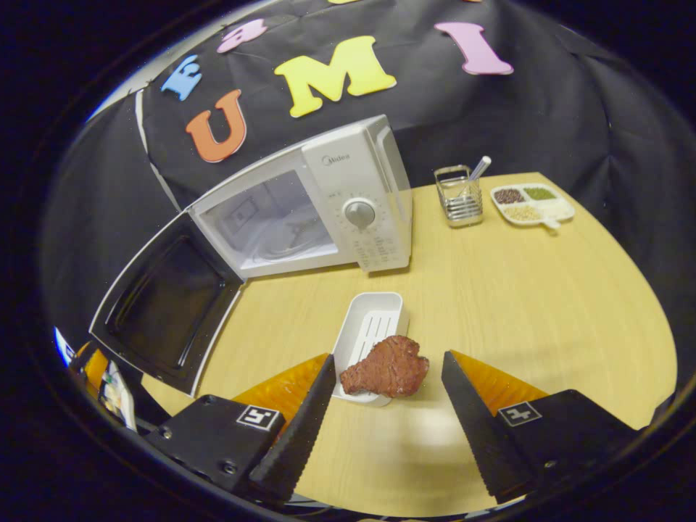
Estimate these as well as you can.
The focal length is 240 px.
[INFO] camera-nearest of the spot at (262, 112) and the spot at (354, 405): The spot at (354, 405).
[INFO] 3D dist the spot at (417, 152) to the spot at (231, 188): 55.8 cm.
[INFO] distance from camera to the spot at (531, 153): 48.0 cm.
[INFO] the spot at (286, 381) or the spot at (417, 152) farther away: The spot at (417, 152).
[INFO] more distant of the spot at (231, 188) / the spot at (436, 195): The spot at (436, 195).
